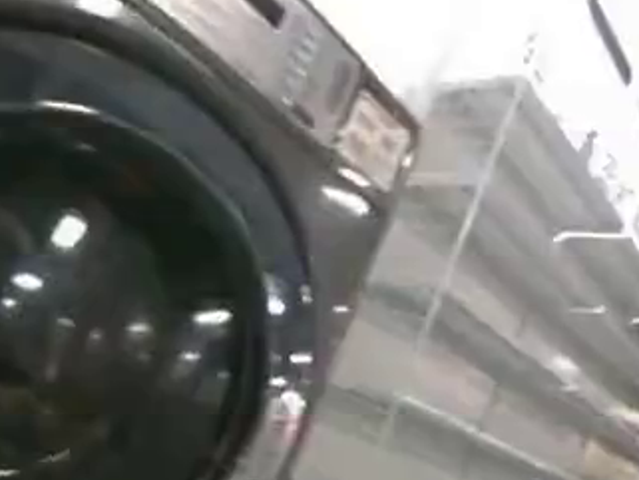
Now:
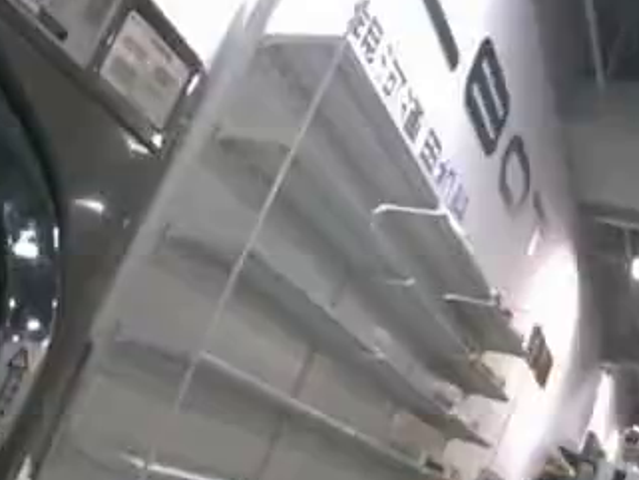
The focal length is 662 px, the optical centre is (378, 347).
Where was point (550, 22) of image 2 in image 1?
out of view
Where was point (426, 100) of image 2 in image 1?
[600, 121]
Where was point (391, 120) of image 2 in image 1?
[571, 148]
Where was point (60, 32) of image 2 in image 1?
[308, 120]
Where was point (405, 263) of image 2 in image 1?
[589, 290]
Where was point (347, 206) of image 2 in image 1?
[529, 238]
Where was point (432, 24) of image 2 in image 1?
[604, 44]
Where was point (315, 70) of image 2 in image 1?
[496, 110]
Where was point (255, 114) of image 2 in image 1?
[438, 160]
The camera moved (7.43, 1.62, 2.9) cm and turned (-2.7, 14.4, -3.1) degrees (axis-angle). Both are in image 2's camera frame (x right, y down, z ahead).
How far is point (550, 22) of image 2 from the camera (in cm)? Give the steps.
Match in image 1: out of view, so can't triangulate
Depth: about 381.8 cm
